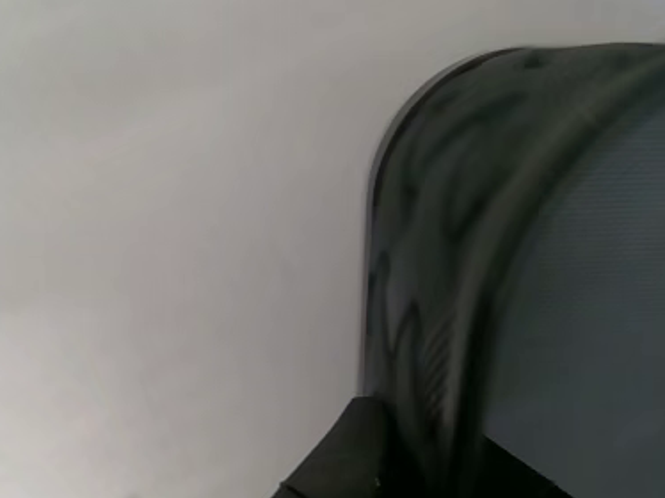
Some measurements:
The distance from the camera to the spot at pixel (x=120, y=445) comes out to 166 mm.
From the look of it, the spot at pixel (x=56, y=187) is 161 mm from the camera.
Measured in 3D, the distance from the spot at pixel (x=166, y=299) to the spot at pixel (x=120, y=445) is 38 mm.
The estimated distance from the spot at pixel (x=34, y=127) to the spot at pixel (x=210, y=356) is 66 mm.
